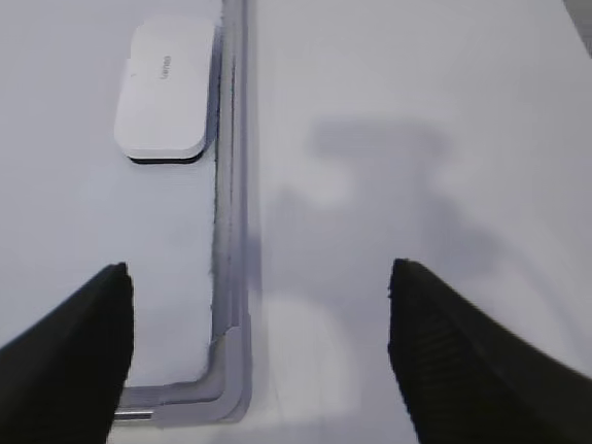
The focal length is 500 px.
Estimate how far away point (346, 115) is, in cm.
38.8
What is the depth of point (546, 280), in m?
0.313
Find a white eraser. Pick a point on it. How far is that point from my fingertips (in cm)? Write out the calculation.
Where the fingertips would meet: at (260, 294), depth ≈ 12.1 cm
White eraser: at (163, 101), depth ≈ 34.8 cm
Forward = object depth - fingertip depth = 34.8 - 12.1 = 22.7 cm
Right of the fingertips ≈ -6.9 cm
Down from the fingertips ≈ -8.5 cm
Total distance = √(forward² + right² + down²) = √(22.7² + (-6.9)² + (-8.5)²) = 25.2 cm
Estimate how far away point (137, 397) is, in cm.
26.5
